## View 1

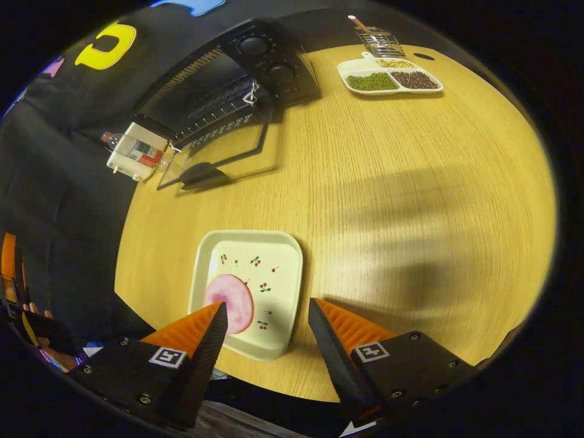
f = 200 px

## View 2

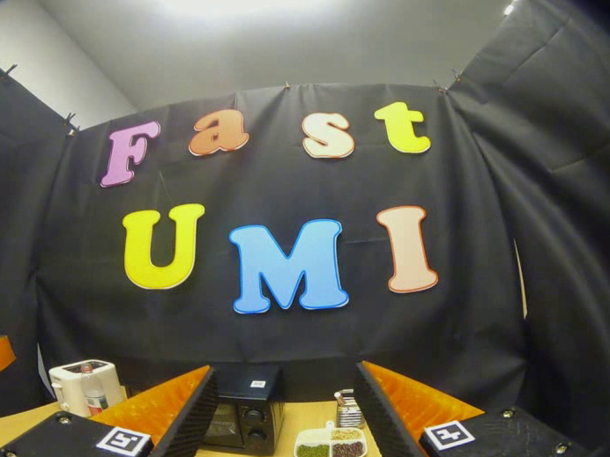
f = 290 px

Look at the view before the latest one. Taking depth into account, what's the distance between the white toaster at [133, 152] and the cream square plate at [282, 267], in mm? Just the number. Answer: 474
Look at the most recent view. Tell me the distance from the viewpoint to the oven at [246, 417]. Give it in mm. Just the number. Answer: 413
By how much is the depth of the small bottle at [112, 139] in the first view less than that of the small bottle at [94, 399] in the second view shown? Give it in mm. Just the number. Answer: 126
